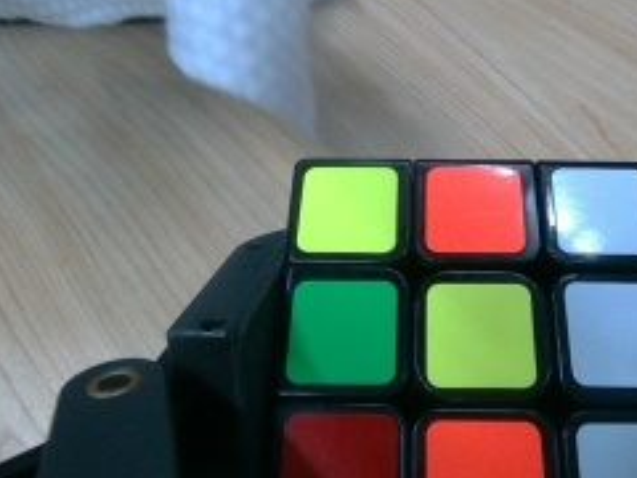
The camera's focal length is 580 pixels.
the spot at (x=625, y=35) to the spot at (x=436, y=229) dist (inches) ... 8.3
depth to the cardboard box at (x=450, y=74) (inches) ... not in view
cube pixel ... (x=481, y=359)
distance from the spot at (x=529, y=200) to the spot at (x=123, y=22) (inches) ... 9.6
